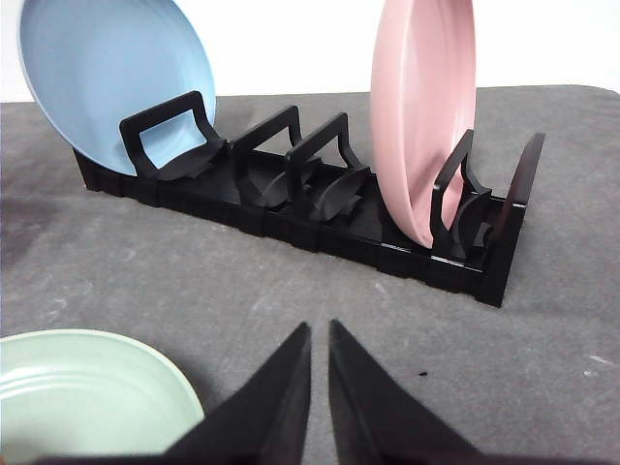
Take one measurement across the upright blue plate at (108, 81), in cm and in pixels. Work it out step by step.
Actual size ≈ 18.7 cm
Opposite edges: (29, 87), (213, 87)
Apparent size = 213 - 29 = 184 px
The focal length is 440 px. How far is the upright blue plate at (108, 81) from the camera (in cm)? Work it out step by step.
Depth = focal length · actual size / apparent size = 440 · 18.7 / 184 = 44.7 cm
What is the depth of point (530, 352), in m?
0.26
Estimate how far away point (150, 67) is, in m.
0.46
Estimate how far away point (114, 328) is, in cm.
28.6
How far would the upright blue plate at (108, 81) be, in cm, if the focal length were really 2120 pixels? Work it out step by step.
Depth = focal length · actual size / apparent size = 2120 · 18.7 / 184 = 215.5 cm
